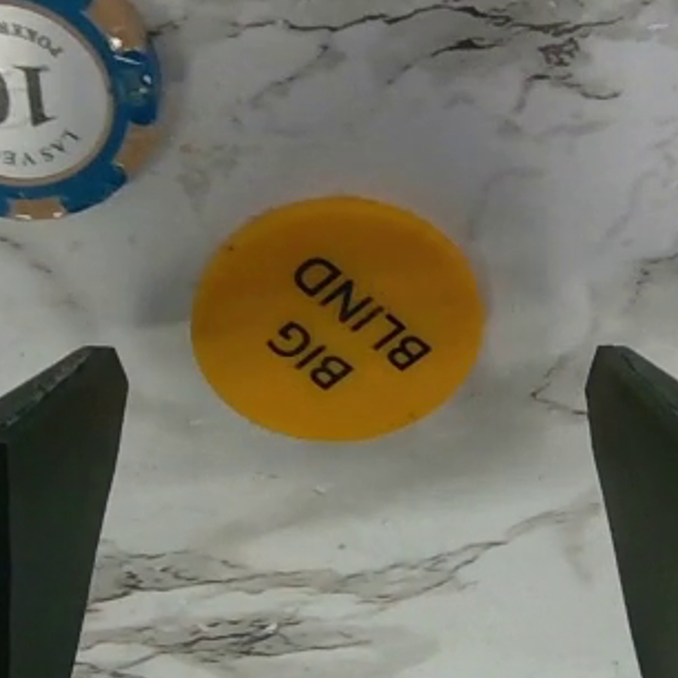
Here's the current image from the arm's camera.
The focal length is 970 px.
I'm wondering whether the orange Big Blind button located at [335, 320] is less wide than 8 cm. yes
